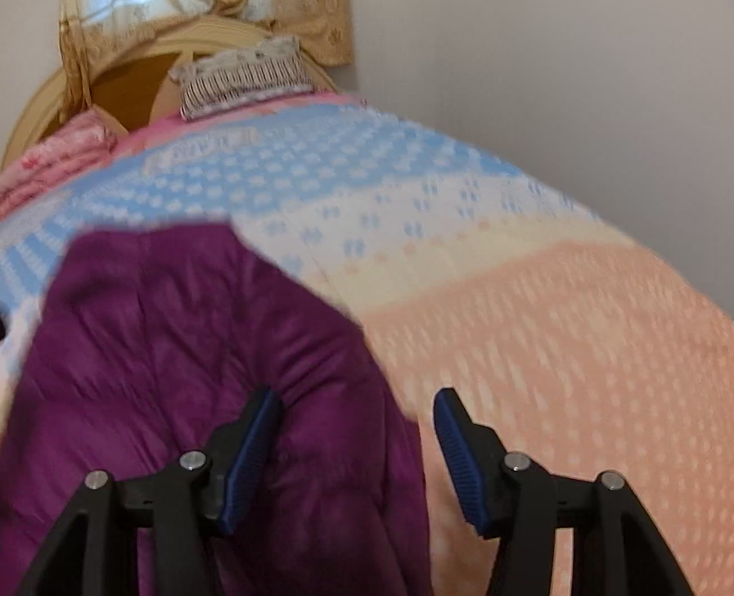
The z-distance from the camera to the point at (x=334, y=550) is 7.6 centimetres.
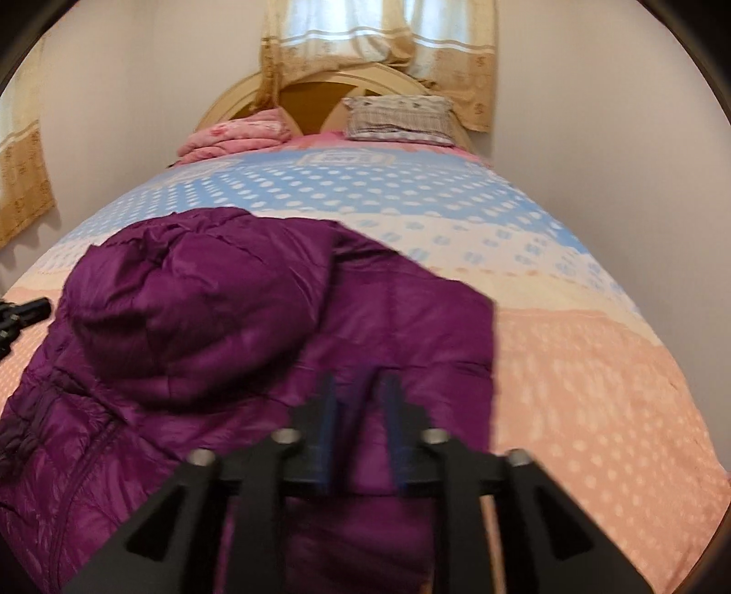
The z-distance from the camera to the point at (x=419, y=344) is 18.6 centimetres.
